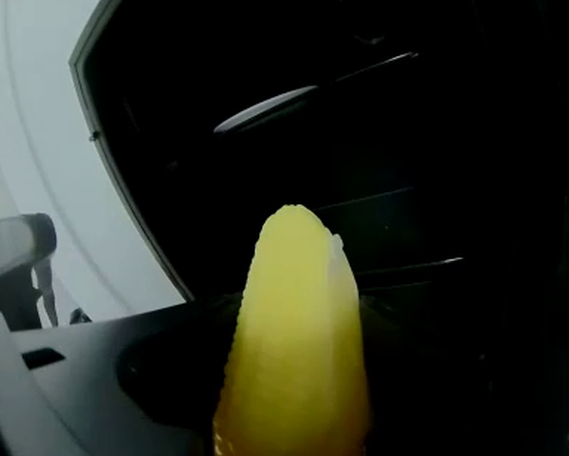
Operator: Give the depth of the spot at (159, 327) relative to the camera. Report lengths in centimeters. Number only.
Robot: 6.1
Operator: Judging from the image, how far is the spot at (150, 299) from the spot at (159, 327) in centimeters? Number only.
Robot: 27.8
Operator: Depth estimate for the spot at (129, 222), please. Report lengths in centimeters. Number only.
Robot: 25.0
Operator: In terms of depth, which comes first from the camera: the spot at (150, 299) or the spot at (113, 245)?
Robot: spot at (113, 245)
Operator: What's the as-the-crow-flies distance from the spot at (113, 245) to the spot at (129, 222) in centimeters? Number only.
Robot: 3.6
